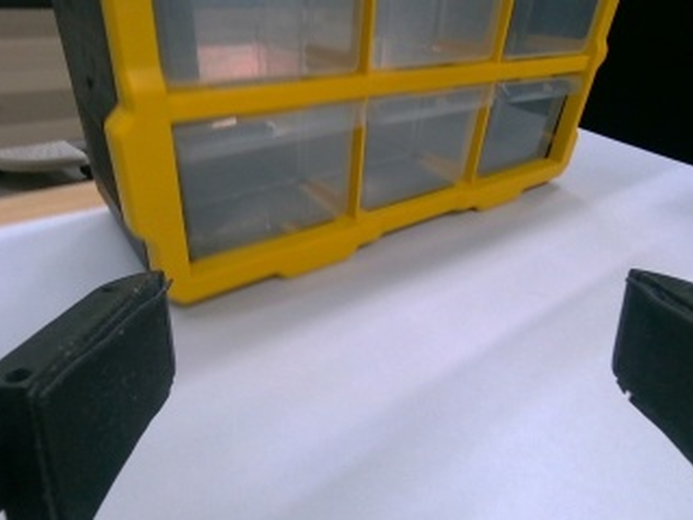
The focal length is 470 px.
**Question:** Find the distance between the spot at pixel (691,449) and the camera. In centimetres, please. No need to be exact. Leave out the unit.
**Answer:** 8

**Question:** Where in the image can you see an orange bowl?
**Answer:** Not in this picture.

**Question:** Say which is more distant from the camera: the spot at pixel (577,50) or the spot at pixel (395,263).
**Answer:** spot at pixel (577,50)

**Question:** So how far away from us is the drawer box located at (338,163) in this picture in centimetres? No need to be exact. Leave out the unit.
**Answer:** 30

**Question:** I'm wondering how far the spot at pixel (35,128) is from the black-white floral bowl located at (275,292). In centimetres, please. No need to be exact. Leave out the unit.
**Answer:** Not in frame.

